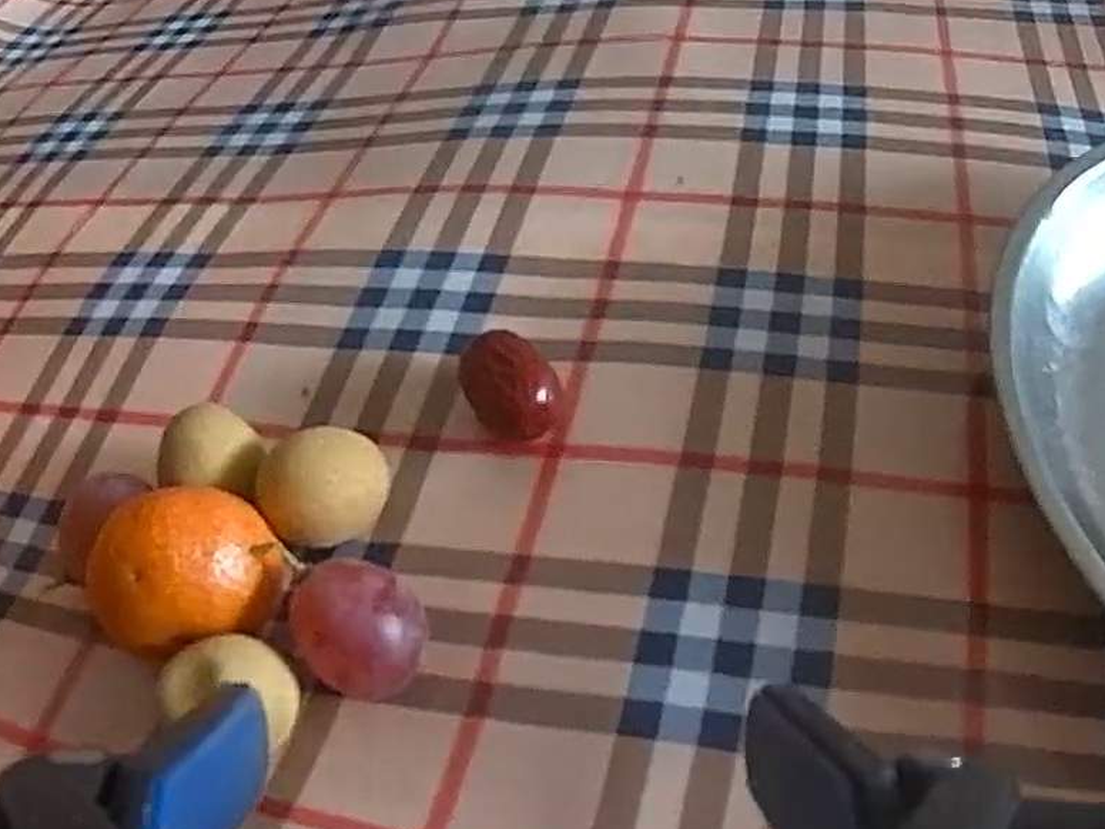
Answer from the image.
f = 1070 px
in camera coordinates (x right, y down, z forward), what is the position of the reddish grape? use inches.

(-1.2, 1.3, 8.1)

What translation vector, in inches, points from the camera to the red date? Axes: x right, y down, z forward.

(0.0, -0.7, 9.8)

